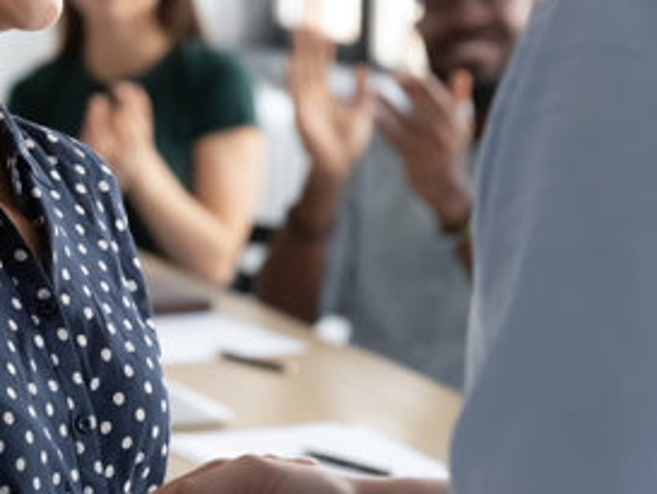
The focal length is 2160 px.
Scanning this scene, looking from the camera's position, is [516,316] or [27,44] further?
[27,44]

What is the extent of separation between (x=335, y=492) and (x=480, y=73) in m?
2.06

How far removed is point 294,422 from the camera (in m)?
2.61

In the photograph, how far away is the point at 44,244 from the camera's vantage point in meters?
1.52

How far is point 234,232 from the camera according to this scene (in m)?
3.82

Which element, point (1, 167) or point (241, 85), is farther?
point (241, 85)

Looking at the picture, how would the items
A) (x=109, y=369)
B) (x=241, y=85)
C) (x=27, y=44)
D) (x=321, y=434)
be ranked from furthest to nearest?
(x=27, y=44)
(x=241, y=85)
(x=321, y=434)
(x=109, y=369)

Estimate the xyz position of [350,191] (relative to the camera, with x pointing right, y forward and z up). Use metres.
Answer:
(0.03, 3.55, 0.09)

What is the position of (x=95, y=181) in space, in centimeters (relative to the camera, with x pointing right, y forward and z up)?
(-18, 168, 5)

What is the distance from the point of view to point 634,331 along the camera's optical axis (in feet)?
2.83

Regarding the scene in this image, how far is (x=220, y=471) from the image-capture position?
144cm

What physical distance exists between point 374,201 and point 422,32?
11.4 inches

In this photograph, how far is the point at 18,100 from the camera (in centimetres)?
408

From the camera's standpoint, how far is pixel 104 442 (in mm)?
1510

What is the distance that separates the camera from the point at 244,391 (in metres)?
2.76

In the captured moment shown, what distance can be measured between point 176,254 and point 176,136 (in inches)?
12.9

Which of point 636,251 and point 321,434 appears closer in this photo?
point 636,251

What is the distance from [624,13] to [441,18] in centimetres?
264

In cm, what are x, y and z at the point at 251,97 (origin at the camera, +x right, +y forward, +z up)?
(-14, 399, 28)

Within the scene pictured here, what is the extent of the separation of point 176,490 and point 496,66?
2.16 m

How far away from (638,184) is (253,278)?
3117 millimetres

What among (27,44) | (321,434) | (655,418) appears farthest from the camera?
(27,44)

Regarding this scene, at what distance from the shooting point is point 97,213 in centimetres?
165
